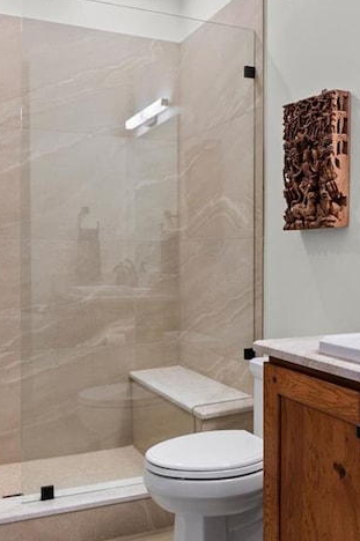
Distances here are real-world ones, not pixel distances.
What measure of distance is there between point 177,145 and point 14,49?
3.42 ft

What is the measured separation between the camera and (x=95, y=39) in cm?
267

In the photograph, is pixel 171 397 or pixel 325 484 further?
pixel 171 397

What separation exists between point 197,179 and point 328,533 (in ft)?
5.97

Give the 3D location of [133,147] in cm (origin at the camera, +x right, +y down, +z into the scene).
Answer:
(-22, -59, 275)

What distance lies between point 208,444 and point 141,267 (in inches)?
38.3

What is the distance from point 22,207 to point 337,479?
5.98 ft

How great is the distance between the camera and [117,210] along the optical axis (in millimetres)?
2744

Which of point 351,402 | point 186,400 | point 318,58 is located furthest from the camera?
point 186,400

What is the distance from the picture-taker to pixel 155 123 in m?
2.81

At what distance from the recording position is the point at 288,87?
2490 mm

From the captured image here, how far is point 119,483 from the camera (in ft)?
8.38

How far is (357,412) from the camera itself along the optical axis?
4.26ft

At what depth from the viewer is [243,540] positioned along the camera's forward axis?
214 cm

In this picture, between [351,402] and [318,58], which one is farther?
[318,58]

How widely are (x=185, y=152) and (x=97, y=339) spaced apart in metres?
0.99

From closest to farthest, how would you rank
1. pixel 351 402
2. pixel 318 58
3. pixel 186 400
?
pixel 351 402, pixel 318 58, pixel 186 400

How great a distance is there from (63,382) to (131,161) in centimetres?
107

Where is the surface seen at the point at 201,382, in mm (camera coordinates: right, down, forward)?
(104, 531, 2899)

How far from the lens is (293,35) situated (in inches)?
95.9

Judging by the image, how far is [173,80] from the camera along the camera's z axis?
2.86 metres

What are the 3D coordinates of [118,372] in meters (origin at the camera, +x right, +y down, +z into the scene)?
(-0.29, 0.48, 2.83)

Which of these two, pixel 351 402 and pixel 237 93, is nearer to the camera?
pixel 351 402
